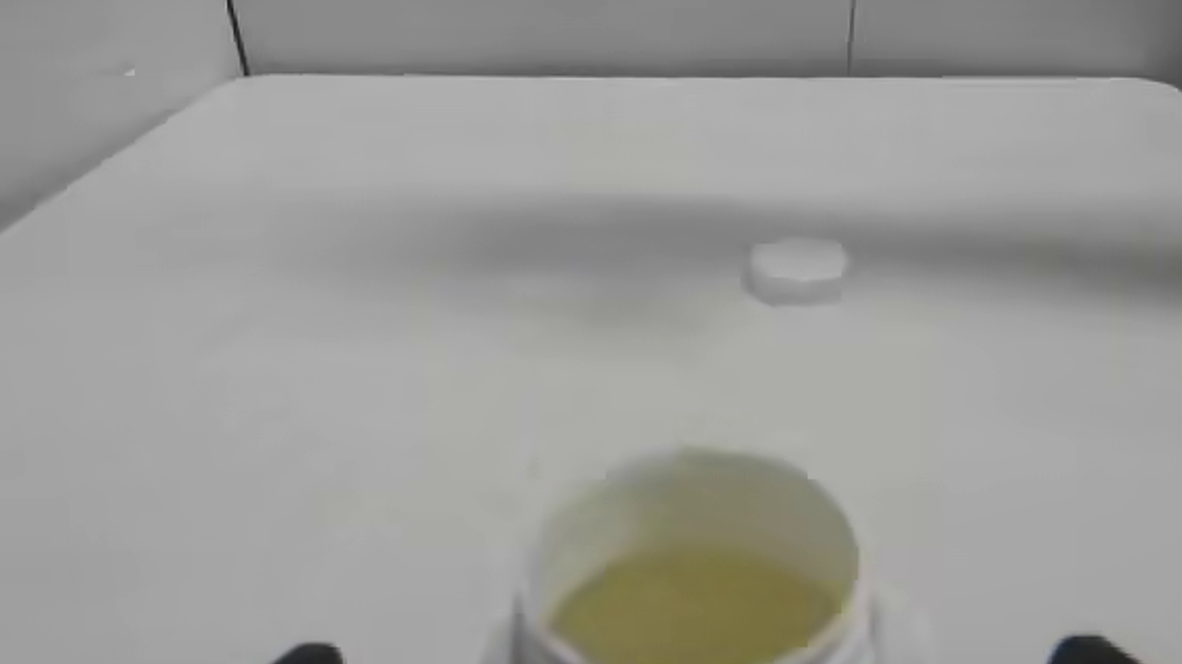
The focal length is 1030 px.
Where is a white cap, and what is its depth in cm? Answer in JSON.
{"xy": [791, 272], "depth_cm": 39.8}
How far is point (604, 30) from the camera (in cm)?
60.5
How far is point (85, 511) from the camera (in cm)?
28.7
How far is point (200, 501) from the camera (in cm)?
29.2
